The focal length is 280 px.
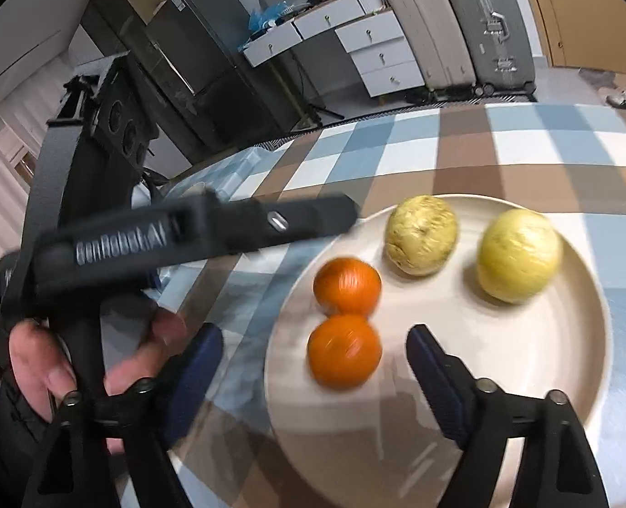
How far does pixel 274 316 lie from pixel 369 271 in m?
0.10

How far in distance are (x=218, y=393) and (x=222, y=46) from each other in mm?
2003

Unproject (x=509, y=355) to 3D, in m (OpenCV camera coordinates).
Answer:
(0.105, 0.054, 0.114)

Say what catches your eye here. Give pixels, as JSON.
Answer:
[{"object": "cream plate", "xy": [575, 366]}]

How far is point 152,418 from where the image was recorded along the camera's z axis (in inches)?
2.42

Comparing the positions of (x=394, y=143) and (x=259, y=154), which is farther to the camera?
(x=259, y=154)

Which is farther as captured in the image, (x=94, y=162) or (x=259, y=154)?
(x=259, y=154)

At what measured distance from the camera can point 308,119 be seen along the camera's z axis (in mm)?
1932

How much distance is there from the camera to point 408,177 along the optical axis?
0.836 feet

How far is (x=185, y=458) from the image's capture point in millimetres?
166

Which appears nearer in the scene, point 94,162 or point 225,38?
point 94,162

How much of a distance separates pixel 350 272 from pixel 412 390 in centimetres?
7.6

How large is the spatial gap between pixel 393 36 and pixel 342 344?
1.57 meters

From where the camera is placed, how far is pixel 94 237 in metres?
0.07

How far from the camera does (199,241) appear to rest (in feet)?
0.25

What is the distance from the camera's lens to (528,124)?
214 millimetres

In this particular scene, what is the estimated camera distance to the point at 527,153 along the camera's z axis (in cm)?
19.4

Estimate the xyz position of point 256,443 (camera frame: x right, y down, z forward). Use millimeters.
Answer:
(-38, 128, 155)
